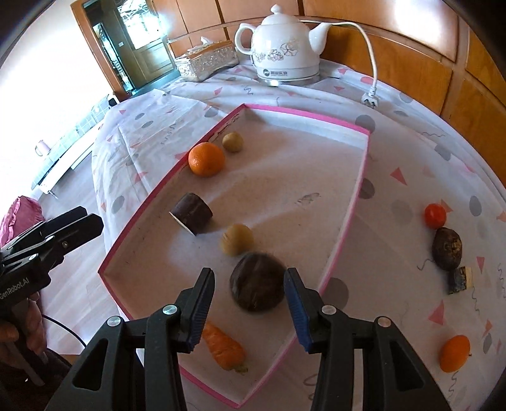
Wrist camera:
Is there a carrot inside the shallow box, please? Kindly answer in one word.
Yes
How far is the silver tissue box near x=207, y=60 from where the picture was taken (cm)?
42.0 centimeters
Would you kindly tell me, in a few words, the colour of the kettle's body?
White with a floral pattern
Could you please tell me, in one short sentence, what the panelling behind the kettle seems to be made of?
The panelling seems to be made of wood.
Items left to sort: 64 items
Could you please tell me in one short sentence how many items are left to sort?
There are 64 items left to sort.
